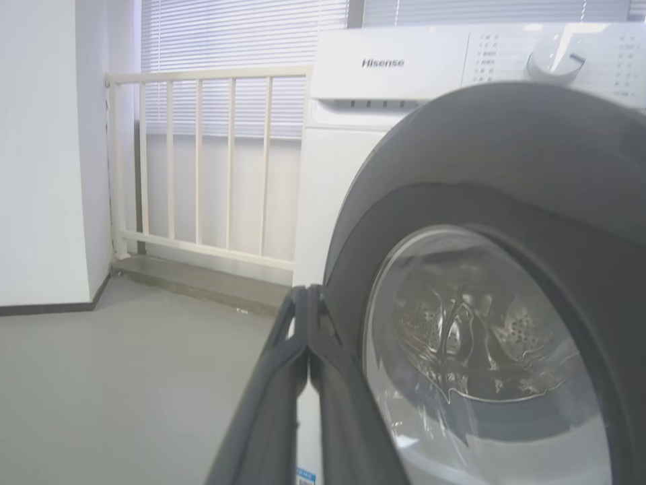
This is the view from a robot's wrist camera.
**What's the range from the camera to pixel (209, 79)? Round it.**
130 cm.

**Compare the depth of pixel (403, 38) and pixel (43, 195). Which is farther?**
Pixel (43, 195).

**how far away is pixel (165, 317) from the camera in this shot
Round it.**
131 cm.

